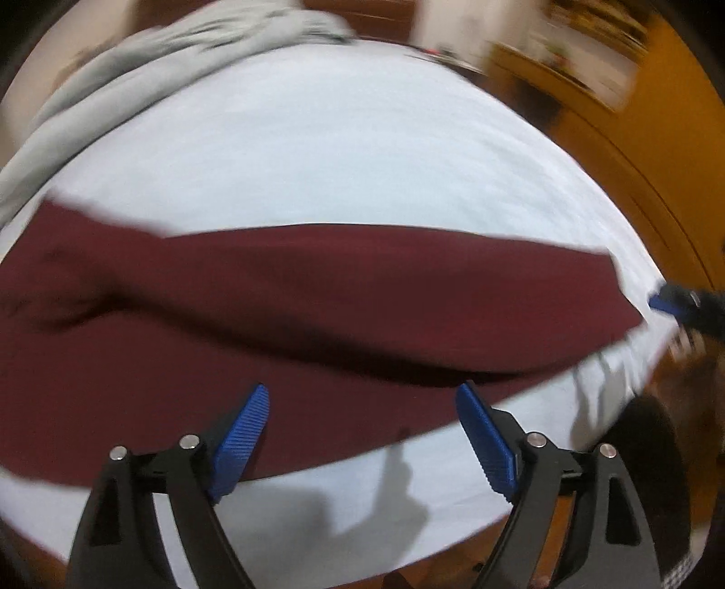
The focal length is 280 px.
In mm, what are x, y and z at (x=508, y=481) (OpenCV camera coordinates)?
(42, 50, 61)

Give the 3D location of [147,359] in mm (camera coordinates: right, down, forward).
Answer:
(-148, 35, 150)

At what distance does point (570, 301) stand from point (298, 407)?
0.904 feet

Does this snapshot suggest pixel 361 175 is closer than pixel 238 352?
No

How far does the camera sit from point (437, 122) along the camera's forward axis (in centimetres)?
42.9

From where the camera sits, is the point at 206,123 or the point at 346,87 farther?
the point at 346,87

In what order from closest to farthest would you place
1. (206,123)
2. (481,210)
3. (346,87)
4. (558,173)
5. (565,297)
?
(565,297) < (481,210) < (206,123) < (558,173) < (346,87)

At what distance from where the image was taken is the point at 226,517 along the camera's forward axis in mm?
118

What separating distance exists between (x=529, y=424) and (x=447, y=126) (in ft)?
1.624

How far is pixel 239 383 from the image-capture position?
0.518 ft

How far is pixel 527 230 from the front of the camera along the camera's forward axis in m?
0.291

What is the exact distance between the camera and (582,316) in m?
0.228

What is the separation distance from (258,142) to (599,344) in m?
0.497

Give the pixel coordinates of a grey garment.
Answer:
(135, 67)

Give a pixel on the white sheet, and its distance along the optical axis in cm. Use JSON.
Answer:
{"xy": [316, 149], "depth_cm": 32.2}

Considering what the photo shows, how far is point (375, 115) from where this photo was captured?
0.410 metres

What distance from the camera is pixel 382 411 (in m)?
0.168

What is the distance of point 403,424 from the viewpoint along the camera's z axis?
0.167 m

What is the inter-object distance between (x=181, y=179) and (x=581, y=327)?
18.77 inches
